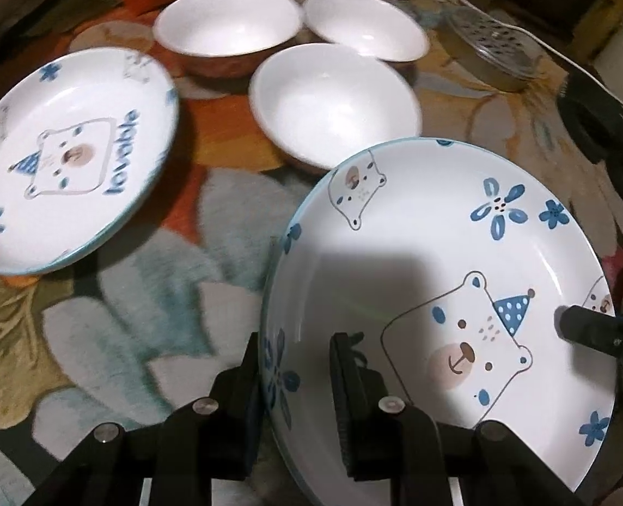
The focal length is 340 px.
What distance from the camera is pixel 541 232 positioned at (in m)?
0.156

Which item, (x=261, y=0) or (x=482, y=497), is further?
(x=261, y=0)

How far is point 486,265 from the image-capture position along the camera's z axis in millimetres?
156

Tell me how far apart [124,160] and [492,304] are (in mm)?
239

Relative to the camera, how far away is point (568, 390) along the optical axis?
0.421 feet

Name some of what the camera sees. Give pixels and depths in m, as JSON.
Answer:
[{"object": "metal strainer lid", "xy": [491, 40], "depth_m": 0.300}]

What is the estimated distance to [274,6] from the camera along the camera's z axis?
0.750 feet

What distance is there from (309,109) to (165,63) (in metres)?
0.144

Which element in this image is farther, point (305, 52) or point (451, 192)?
point (305, 52)

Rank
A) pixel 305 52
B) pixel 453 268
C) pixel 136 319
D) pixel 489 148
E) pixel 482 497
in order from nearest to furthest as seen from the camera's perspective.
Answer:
pixel 482 497
pixel 453 268
pixel 136 319
pixel 305 52
pixel 489 148

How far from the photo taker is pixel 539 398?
0.132m

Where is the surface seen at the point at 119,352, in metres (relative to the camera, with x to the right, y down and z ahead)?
(-0.113, 0.059, 0.169)

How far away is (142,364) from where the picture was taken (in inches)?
6.67

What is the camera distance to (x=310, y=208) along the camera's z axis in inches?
4.83

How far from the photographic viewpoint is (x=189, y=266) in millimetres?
194

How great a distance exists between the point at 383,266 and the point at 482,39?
337mm

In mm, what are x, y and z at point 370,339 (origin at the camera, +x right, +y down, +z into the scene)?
(24, 35, 134)

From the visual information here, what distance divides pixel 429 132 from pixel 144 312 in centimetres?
26.1
